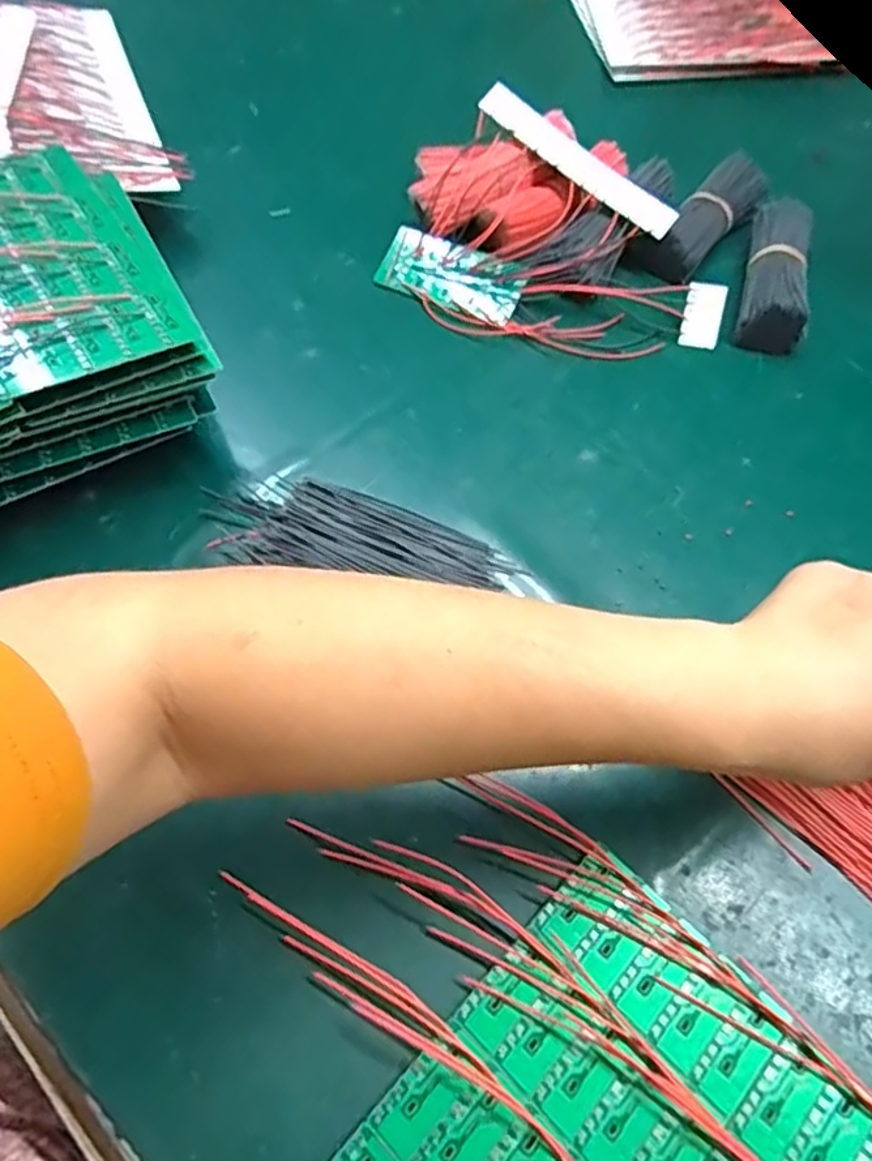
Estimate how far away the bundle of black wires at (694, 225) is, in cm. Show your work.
Opposite edges: (631, 269), (754, 161)
True span ≈ 11.6 cm
Span in the image = √((754 - 631)² + (269 - 161)²) = 164 px
Focal length ≈ 780 px
Distance = focal length · true span / span in the image = 780 · 11.6 / 164 = 55.2 cm
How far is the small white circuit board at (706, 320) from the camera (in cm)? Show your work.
Opposite edges: (710, 283), (696, 349)
True span ≈ 4.4 cm
Span in the image = √((710 - 696)² + (349 - 283)²) = 67 px
Distance = focal length · true span / span in the image = 780 · 4.4 / 67 = 51.2 cm
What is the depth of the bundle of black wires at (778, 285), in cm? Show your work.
Opposite edges: (792, 198), (766, 355)
True span ≈ 10.8 cm
Span in the image = √((792 - 766)² + (355 - 198)²) = 159 px
Distance = focal length · true span / span in the image = 780 · 10.8 / 159 = 53.0 cm
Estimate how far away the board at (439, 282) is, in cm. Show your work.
Opposite edges: (386, 253), (519, 301)
True span ≈ 9.8 cm
Span in the image = √((519 - 386)² + (301 - 253)²) = 141 px
Distance = focal length · true span / span in the image = 780 · 9.8 / 141 = 54.2 cm
